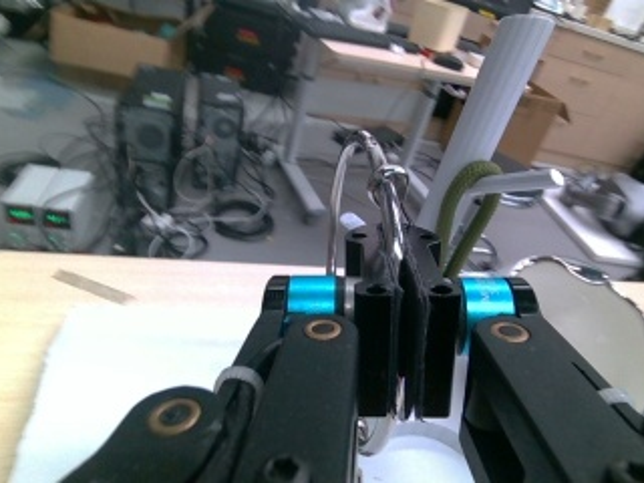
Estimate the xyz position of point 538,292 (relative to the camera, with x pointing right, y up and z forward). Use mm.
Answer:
(169, -40, 331)

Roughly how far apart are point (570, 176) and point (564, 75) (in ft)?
1.959

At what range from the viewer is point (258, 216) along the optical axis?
62.25 inches

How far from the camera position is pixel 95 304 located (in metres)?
0.359

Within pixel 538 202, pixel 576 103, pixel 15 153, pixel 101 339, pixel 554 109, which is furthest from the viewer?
pixel 576 103

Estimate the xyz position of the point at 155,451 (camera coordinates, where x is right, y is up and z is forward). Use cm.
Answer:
(-1.9, -2.4, 5.0)

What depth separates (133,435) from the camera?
5.2cm

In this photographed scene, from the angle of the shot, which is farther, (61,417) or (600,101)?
(600,101)

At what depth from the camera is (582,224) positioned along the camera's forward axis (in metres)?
2.159

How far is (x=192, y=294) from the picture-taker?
0.388 metres

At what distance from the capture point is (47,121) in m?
1.831

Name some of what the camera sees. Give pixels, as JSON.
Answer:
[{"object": "metal keyring", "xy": [383, 202]}]

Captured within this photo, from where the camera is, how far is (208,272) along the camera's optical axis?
16.36 inches

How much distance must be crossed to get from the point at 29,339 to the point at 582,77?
3028mm

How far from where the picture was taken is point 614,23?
2707mm

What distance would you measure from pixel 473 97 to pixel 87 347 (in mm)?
289

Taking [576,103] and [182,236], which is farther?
[576,103]

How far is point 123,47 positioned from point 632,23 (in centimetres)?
314.0
